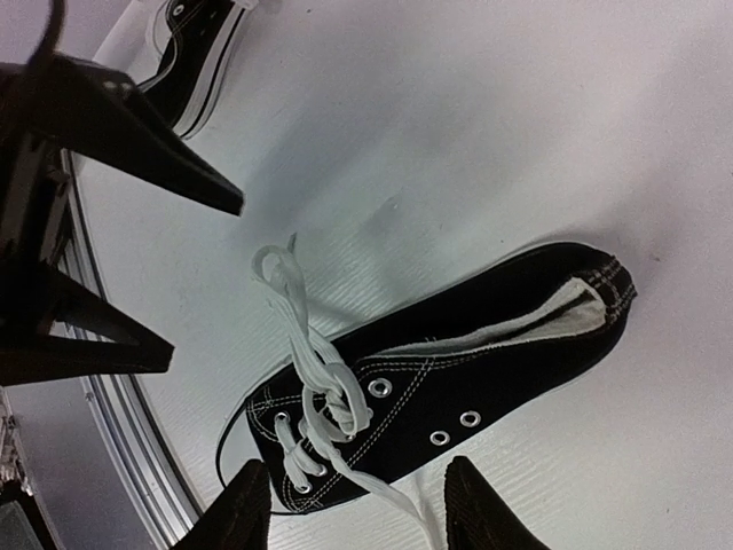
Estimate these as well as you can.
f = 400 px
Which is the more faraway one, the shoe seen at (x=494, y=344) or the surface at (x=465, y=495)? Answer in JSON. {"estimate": "shoe seen at (x=494, y=344)"}
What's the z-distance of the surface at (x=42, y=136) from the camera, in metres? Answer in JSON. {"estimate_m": 0.084}
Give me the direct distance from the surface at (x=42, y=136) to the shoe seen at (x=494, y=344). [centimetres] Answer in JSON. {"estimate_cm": 16.9}
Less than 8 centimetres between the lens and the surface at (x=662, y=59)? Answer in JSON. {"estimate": false}
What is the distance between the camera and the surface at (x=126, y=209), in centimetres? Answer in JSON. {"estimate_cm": 34.0}
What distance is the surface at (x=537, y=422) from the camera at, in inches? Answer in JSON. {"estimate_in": 6.9}
